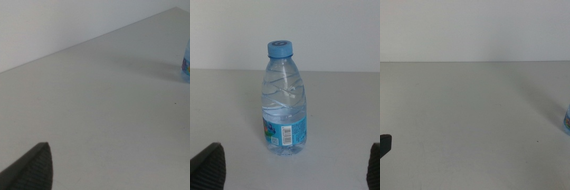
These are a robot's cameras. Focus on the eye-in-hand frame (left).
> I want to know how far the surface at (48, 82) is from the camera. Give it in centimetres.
60.2 centimetres or so.
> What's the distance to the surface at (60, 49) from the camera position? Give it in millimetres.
Roughly 693 millimetres.
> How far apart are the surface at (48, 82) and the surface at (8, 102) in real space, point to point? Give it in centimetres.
~9.9 centimetres
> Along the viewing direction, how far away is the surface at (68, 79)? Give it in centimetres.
60.5 centimetres or so.
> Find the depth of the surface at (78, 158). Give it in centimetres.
Roughly 44.1 centimetres.
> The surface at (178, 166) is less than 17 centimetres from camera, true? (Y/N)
N
